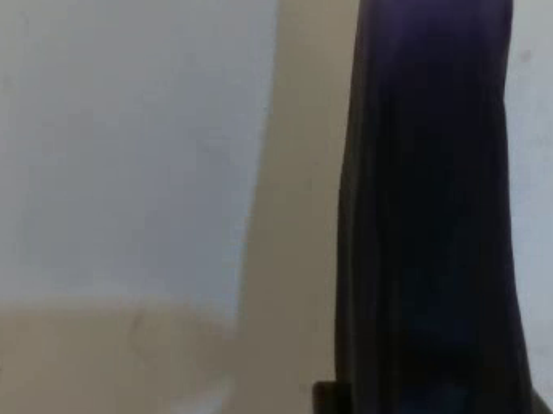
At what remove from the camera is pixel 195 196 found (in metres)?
0.251

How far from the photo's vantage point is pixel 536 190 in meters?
0.252

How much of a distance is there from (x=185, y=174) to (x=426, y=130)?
0.107m

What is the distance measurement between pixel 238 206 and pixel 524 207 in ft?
0.240

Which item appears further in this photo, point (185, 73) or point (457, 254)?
point (185, 73)

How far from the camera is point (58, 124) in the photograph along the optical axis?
0.830 ft

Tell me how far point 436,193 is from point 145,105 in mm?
119

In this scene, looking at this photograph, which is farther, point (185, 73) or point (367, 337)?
point (185, 73)

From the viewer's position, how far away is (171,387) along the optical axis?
24.7 centimetres

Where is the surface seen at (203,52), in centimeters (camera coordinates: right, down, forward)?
(-1.9, -4.0, 25.5)

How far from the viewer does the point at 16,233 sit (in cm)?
25.0

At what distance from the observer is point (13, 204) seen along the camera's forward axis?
25.1cm

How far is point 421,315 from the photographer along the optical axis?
0.149 m

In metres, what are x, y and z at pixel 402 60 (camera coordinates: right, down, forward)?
(0.020, -0.024, 0.160)

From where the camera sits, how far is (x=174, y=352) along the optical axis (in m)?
0.247

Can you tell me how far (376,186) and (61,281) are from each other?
0.120 meters

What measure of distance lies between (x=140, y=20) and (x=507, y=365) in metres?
0.149

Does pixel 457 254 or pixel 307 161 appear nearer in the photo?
pixel 457 254

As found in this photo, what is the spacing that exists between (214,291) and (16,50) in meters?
0.081

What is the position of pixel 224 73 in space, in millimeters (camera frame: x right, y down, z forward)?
(-14, -35, 255)

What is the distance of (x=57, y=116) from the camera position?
25.3 centimetres
